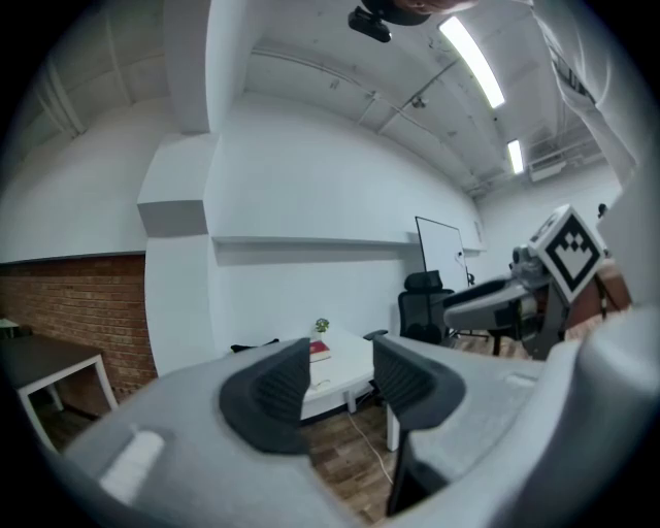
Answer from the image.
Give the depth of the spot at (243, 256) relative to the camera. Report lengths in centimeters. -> Close to 93.9 cm.
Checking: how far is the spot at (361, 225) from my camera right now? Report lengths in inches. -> Around 47.3 in.
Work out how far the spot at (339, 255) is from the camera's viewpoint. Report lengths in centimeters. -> Approximately 125.1 cm.
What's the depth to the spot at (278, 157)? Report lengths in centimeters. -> Looks like 98.6 cm.
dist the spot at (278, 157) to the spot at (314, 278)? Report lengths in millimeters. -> Estimated: 946 mm.
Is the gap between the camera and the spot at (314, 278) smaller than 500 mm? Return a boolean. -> false
